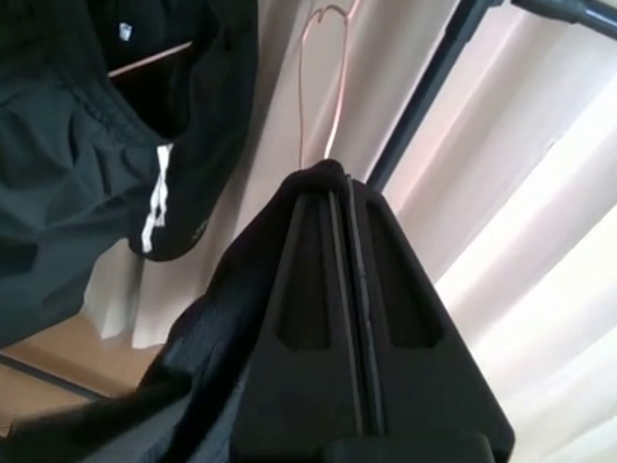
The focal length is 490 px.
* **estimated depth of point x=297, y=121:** 30 in.
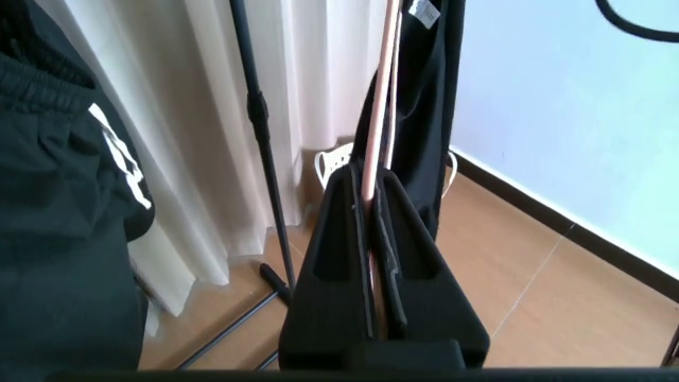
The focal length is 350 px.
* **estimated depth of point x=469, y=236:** 54 in.
